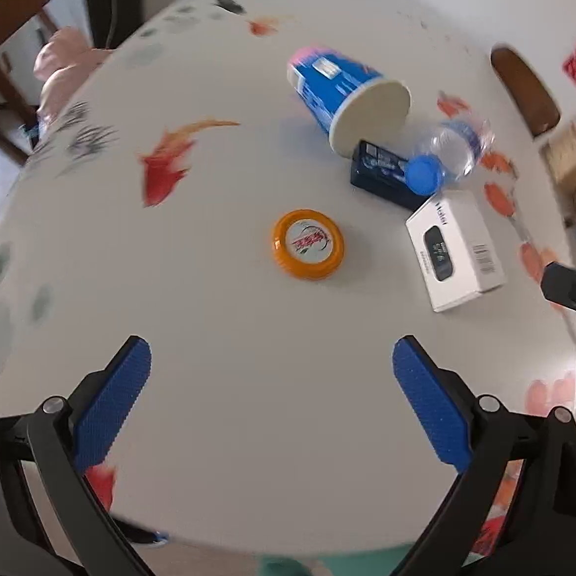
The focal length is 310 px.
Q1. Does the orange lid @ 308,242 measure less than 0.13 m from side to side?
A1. Yes.

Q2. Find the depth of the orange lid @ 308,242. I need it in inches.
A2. Approximately 9.1 in.

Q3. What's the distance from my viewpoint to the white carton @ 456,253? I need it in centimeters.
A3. Approximately 20.4 cm.

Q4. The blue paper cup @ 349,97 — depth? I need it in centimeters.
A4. Approximately 21.3 cm.

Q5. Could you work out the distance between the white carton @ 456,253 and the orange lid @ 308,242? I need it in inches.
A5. Approximately 4.6 in.

